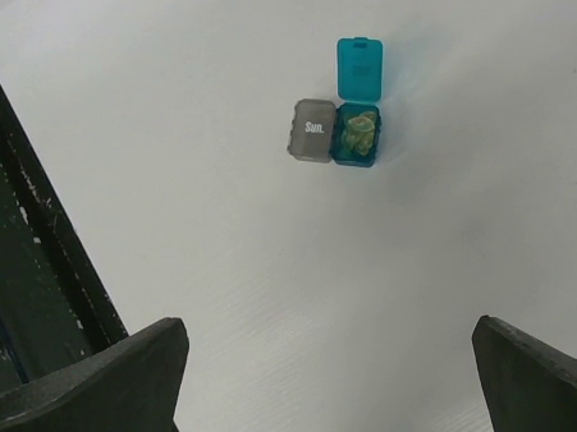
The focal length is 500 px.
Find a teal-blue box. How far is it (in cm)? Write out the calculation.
Location: (360, 56)
Endpoints: (354, 165), (362, 37)
Size in the image = √((362 - 354)² + (165 - 37)²) = 128 px
Real size ≈ 7.6 cm
Depth = focal length · real size / size in the image = 500 · 7.6 / 128 = 29.7 cm
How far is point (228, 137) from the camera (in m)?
0.36
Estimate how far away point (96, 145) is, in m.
0.39
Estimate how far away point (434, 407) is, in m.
0.32
